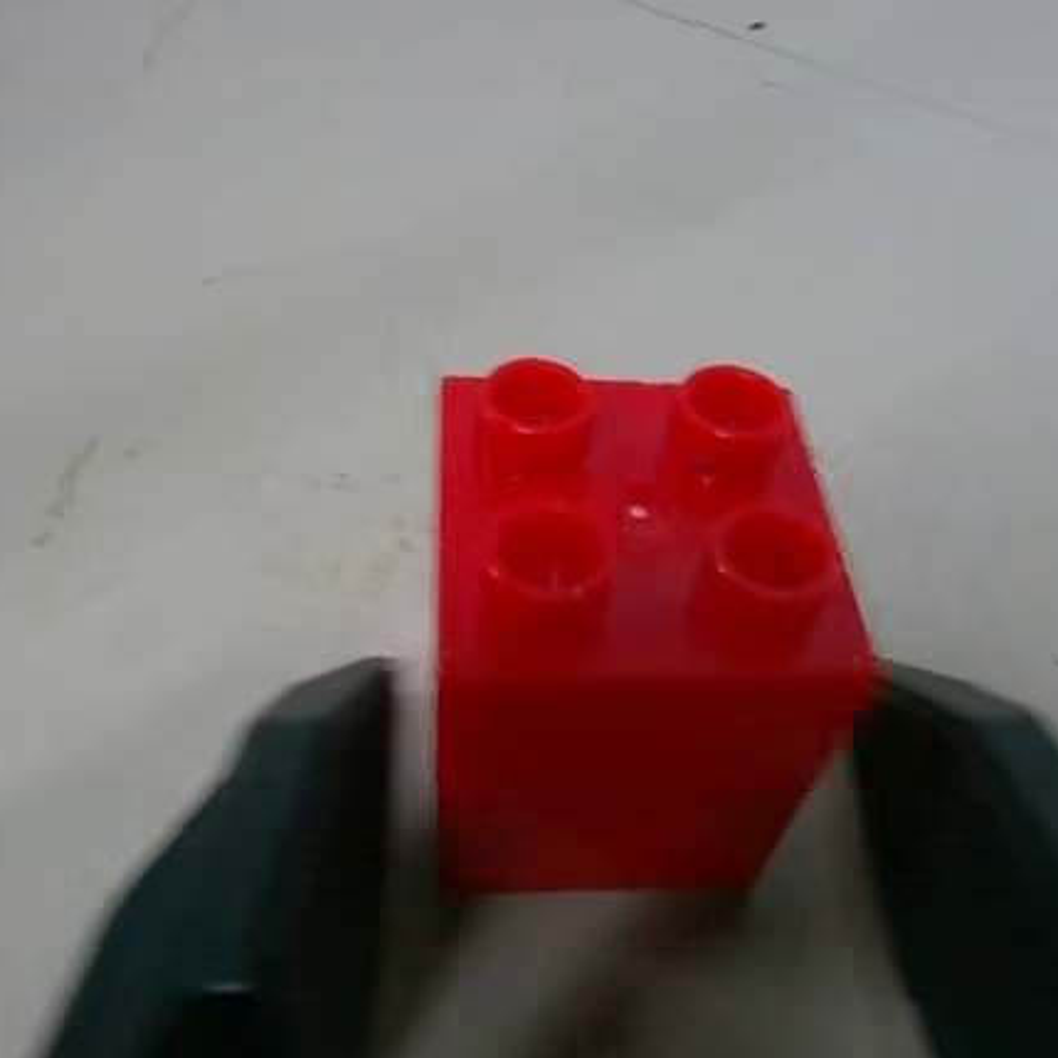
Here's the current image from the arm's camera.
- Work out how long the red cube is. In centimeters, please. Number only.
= 4.8
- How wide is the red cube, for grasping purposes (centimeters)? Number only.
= 3.2
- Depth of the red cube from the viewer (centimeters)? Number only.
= 7.2
